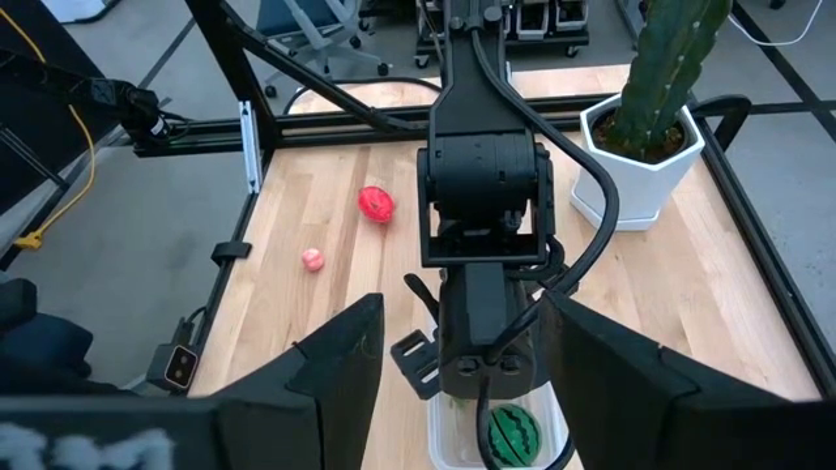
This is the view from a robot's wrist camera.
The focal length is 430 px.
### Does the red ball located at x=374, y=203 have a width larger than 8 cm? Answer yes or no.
no

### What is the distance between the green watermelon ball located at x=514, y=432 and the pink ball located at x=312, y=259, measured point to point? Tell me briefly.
Roughly 34.6 cm.

